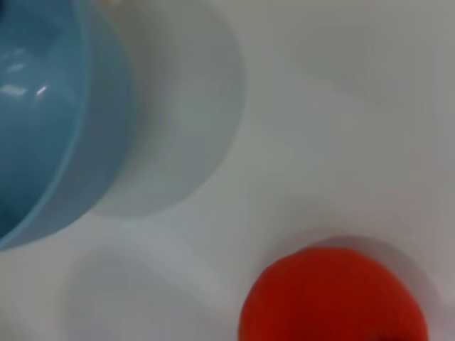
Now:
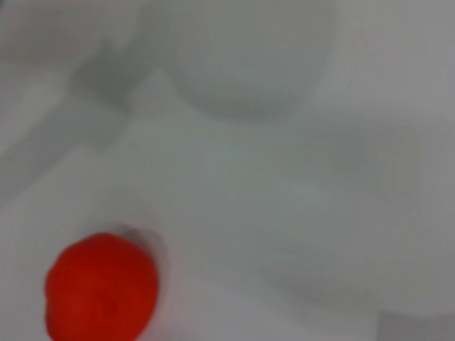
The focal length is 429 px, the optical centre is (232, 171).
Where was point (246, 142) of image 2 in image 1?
[310, 63]
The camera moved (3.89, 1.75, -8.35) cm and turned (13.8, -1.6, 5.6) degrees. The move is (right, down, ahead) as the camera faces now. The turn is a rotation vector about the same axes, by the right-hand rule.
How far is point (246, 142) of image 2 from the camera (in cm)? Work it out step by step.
In image 1: (310, 63)
Lens distortion: small
Corrected for the turn = (310, 63) rotated by (-13.8, 1.6, -5.6) degrees = (314, 161)
Disparity in x = 314 − 246 = 68 px
Pixels from centre = 314 − 232 = 82 px
Depth = (focal length × move right − pixels from centre × move ahead) / disparity = (429 × 3.89 − 82 × (-8.35)) / 68 = (1668.81 − (-684.7)) / 68 = 2353.51 / 68 = 34.6 cm
